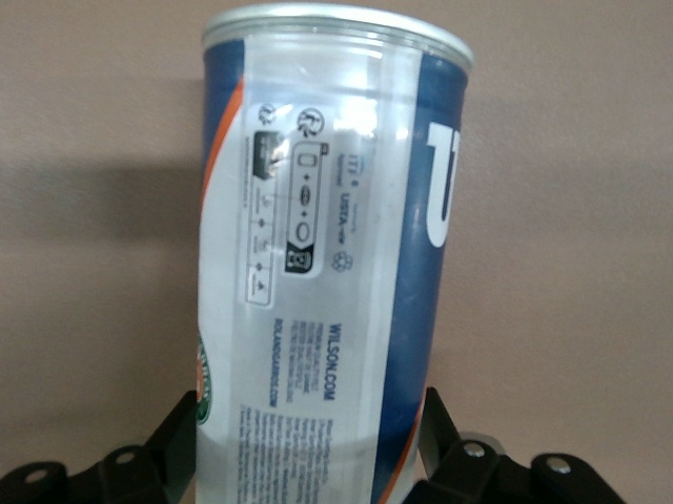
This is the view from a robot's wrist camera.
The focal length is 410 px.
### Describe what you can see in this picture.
A clear cylindrical can with a blue, white and orange design stands upright between black gripper parts. Its label has small printed text, including WILSON.COM, and recycling symbols. The background is a plain brownish surface.

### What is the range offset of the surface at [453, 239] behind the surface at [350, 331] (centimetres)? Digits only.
6.7

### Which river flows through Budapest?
The Danube

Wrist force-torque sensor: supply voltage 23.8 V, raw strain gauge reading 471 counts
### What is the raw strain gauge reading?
The raw strain gauge reading is 471 counts.

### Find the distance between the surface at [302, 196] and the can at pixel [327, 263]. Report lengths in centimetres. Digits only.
1.6

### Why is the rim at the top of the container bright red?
The rim isn't red; it is silver.

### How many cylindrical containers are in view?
There is one cylindrical container.

